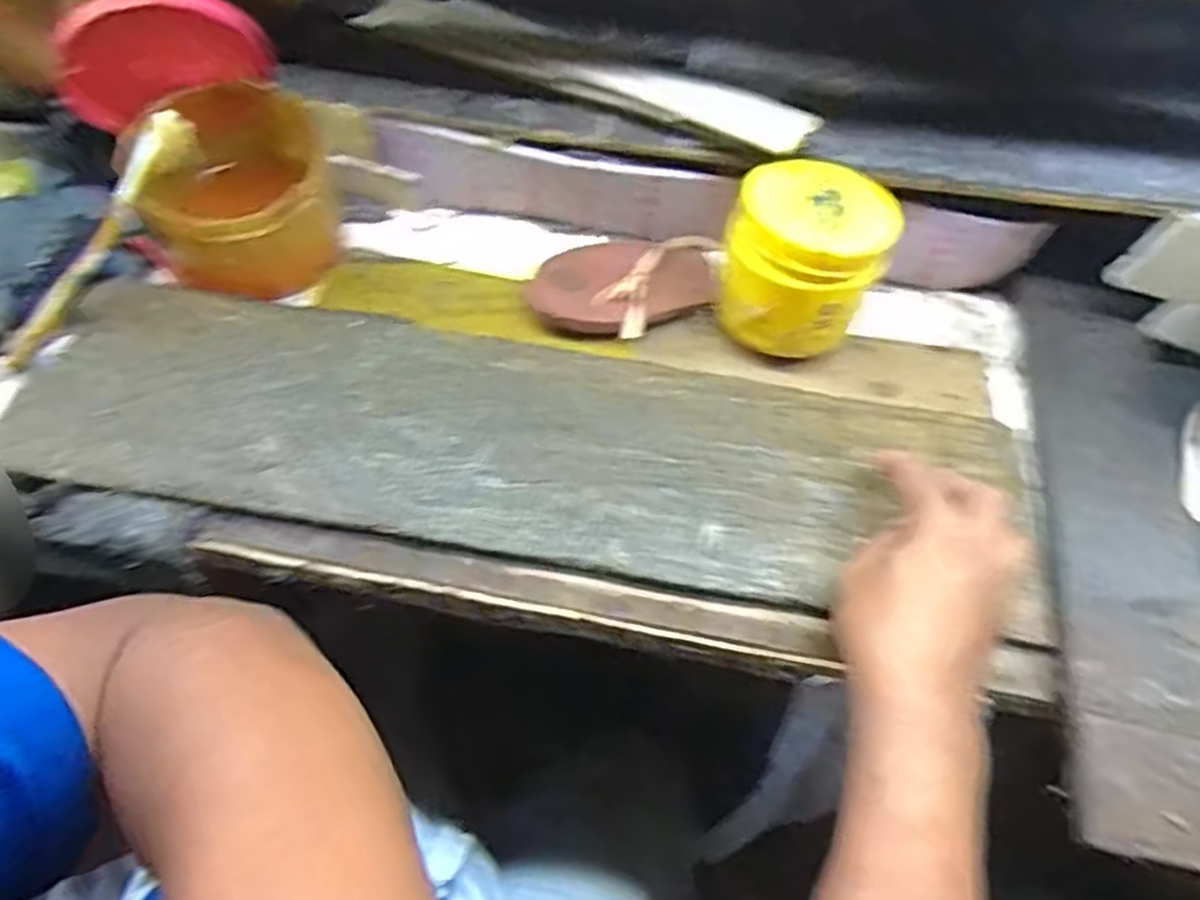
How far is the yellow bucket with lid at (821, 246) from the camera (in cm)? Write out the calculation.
Endpoints: (807, 158), (807, 359)
Actual size ≈ 12.9 cm
Size in the image = 359 - 158 = 201 px
Focal length ≈ 850 px
Distance from the camera = focal length · actual size / size in the image = 850 · 12.9 / 201 = 54.6 cm
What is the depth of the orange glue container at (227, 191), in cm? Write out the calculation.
Endpoints: (240, 83), (240, 297)
Actual size ≈ 14.1 cm
Size in the image = 297 - 83 = 214 px
Distance from the camera = focal length · actual size / size in the image = 850 · 14.1 / 214 = 56.0 cm
